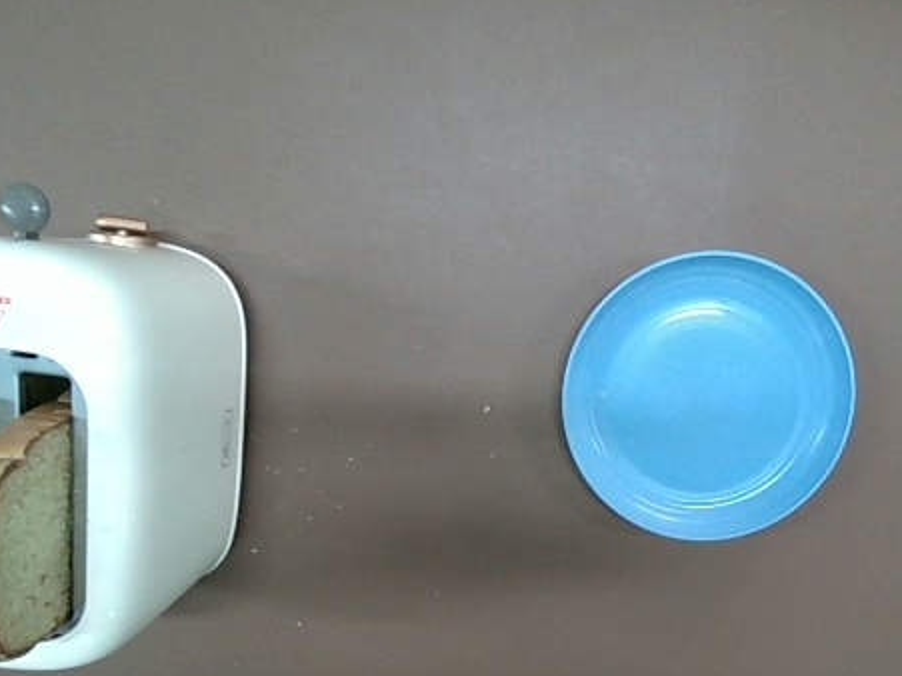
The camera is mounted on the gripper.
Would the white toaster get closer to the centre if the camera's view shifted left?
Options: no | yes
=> yes
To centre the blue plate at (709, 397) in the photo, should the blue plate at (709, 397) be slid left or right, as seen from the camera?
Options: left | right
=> left
